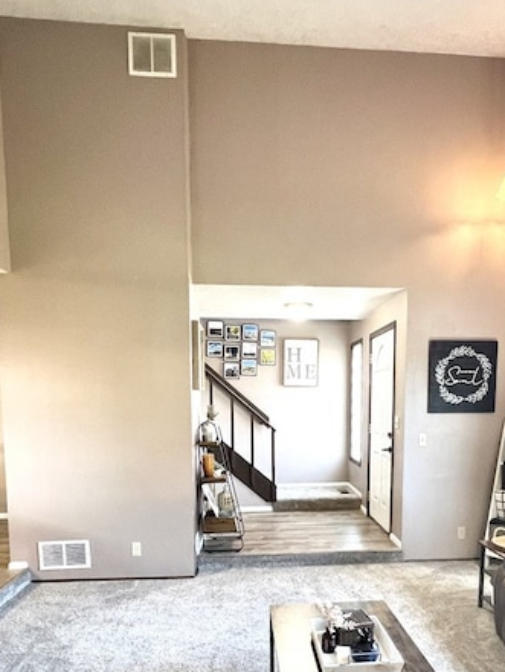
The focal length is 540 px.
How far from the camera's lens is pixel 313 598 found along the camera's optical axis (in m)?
3.67

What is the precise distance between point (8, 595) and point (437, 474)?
3.60m

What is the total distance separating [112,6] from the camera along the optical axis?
4.46m

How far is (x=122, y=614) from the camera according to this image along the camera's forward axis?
3.48 m

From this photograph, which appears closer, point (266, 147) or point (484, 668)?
point (484, 668)

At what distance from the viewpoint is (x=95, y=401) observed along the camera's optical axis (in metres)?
4.43

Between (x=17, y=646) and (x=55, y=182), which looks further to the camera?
(x=55, y=182)

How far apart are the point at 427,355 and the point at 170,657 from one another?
325cm

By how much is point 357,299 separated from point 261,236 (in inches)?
43.8

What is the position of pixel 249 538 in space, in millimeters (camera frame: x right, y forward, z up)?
(-32, 5033, -2006)

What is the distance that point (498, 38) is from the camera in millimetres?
4561

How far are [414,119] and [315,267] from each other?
1451 millimetres

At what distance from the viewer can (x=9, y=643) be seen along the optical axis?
10.2 ft

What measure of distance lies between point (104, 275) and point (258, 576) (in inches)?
107

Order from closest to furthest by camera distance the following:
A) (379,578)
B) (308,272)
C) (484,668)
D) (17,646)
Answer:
1. (484,668)
2. (17,646)
3. (379,578)
4. (308,272)

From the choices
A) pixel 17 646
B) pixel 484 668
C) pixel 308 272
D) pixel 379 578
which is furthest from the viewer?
pixel 308 272

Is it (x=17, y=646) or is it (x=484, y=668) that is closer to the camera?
(x=484, y=668)

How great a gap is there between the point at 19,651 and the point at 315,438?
5150 mm

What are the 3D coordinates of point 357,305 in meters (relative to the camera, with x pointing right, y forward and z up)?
(1.07, 5.59, 0.24)

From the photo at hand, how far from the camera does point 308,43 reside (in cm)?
489

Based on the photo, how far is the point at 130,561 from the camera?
425cm

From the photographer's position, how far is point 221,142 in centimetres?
490

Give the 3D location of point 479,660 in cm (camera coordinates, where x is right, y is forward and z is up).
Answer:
(129, 267, -184)
